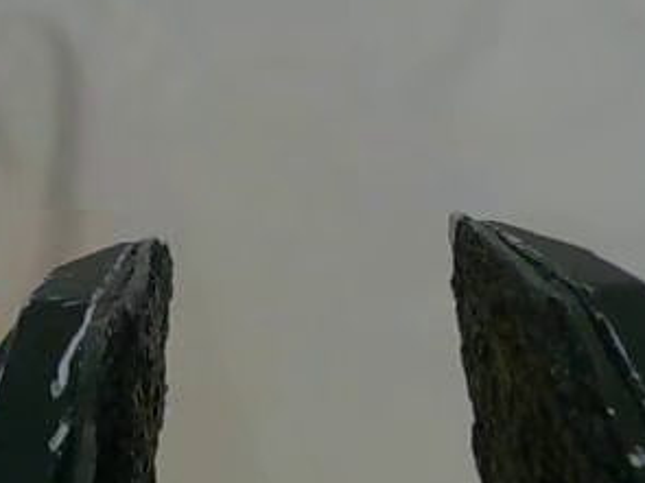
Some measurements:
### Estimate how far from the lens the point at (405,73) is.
Its depth is about 46.0 centimeters.

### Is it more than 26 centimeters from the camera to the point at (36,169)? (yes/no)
Yes.

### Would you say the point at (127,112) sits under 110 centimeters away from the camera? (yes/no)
Yes.

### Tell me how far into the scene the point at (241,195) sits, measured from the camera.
Maybe 41.7 centimeters.

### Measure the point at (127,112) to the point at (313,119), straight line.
9.4 centimeters or so.

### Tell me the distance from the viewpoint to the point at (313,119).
Around 44.3 centimeters.

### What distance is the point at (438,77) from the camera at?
45.8 centimeters.

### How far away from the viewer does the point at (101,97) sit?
That's 44.9 centimeters.

